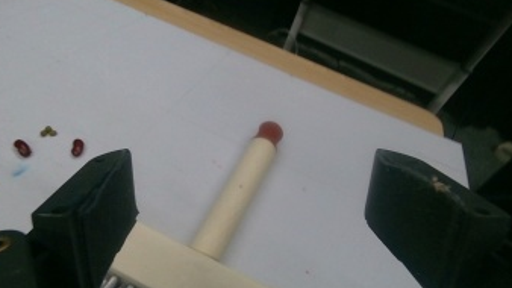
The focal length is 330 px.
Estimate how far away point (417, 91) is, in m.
1.62
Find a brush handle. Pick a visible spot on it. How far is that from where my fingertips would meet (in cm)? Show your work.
Where the fingertips would meet: at (251, 178), depth ≈ 11.2 cm
Brush handle: at (221, 222), depth ≈ 22.5 cm
Forward = object depth - fingertip depth = 22.5 - 11.2 = 11.3 cm
Right of the fingertips ≈ -1.1 cm
Down from the fingertips ≈ 3.6 cm
Distance = √(forward² + right² + down²) = √(11.3² + (-1.1)² + 3.6²) = 11.9 cm
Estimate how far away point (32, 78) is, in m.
0.28
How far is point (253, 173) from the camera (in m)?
0.26
